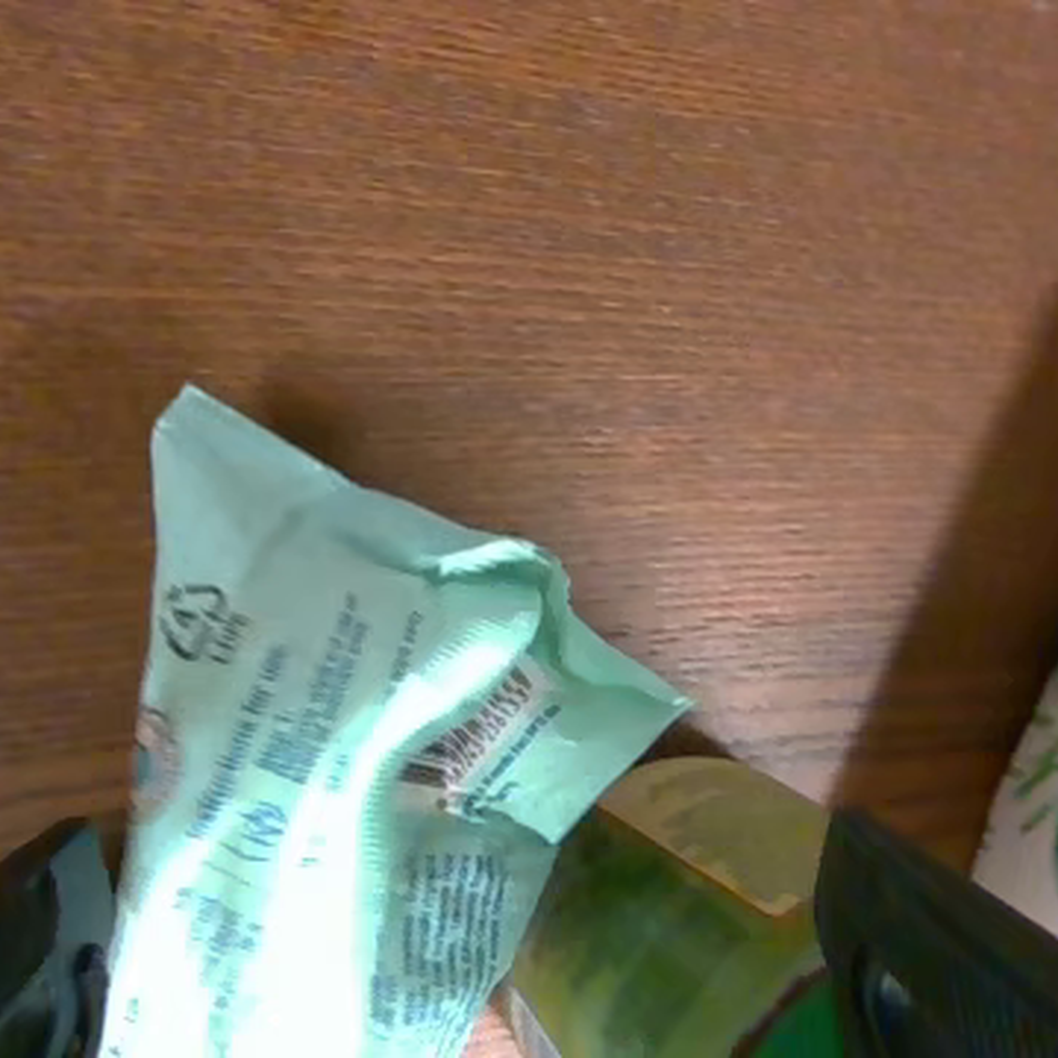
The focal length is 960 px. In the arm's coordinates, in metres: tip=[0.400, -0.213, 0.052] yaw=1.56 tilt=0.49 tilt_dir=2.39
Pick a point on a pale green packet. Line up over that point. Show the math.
Pale green packet: pixel (398, 718)
Where the gripper would land: (398, 785)
Error right in the picture ~ 0.000 m
Error up in the picture ~ 0.009 m
Picture right, in the arm's axes = (cos(yaw), sin(yaw)) = (cos(1.56), sin(1.56)) = (0.011, 1.000)
Picture up, in the arm's axes = (-sin(yaw), cos(yaw)) = (-1.000, 0.011)
Move = error right * picture right + error up * picture up = 0.000 * (0.011, 1.000) + 0.009 * (-1.000, 0.011) = (-0.009, 0.000) m
Target = tip + move = (0.400, -0.213) + (-0.009, 0.000) = (0.391, -0.213) m
Distance to move = sqrt((-0.009)**2 + 0.000**2) = 0.009 m
Lined up to begin with (within 0.02 m)? 0.009 < 0.02, so yes
